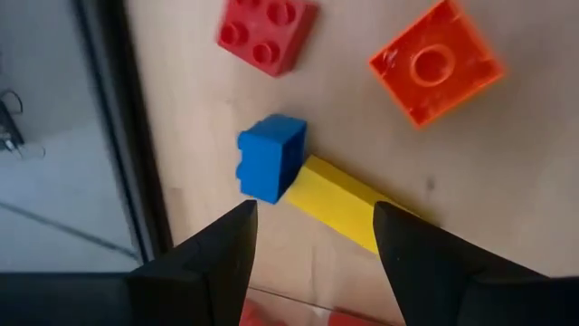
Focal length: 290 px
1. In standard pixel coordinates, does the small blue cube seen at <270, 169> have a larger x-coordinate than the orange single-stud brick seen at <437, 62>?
no
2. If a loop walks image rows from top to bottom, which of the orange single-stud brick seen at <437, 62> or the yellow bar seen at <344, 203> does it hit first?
the orange single-stud brick
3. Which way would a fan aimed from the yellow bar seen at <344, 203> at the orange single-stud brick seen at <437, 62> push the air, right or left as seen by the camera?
right
